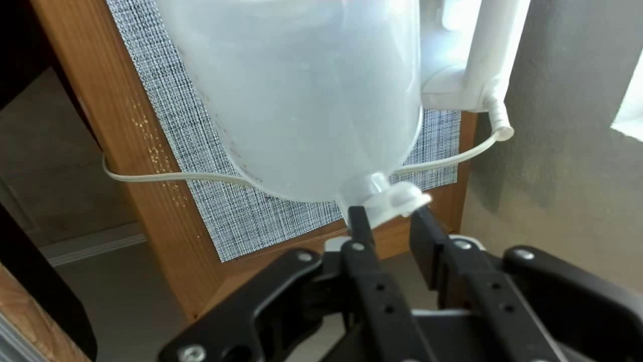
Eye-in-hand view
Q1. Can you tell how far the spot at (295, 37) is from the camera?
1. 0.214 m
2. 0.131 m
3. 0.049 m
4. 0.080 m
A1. 2

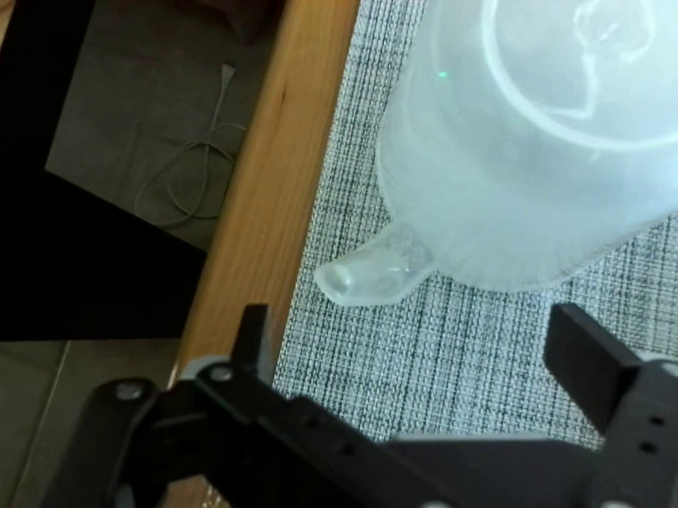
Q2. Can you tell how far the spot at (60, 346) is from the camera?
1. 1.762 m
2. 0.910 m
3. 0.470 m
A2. 2

